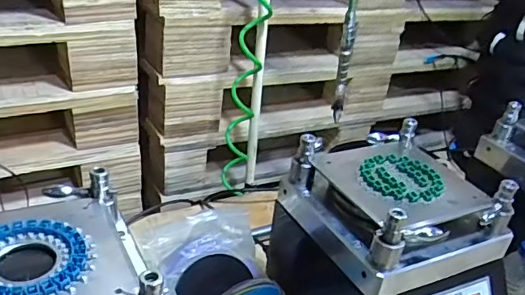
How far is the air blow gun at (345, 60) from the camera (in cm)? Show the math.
Opposite edges: (353, 10), (334, 123)
Actual size: about 19.4 cm
Size in the image = sqrt((353 - 334)^2 + (123 - 10)^2) = 115 px
Focal length: about 510 px
Distance = focal length * actual size / size in the image = 510 * 19.4 / 115 = 86.0 cm
